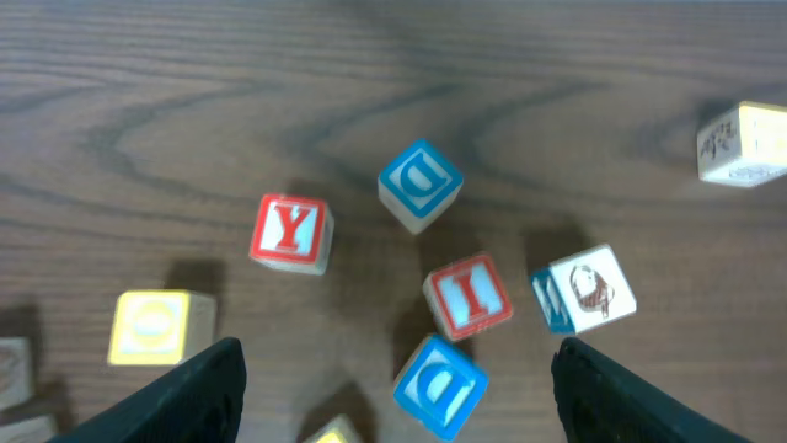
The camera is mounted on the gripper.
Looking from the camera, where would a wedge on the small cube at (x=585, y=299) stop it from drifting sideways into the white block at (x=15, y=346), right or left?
Left.
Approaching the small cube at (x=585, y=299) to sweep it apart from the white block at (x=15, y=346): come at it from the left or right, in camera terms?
Left.
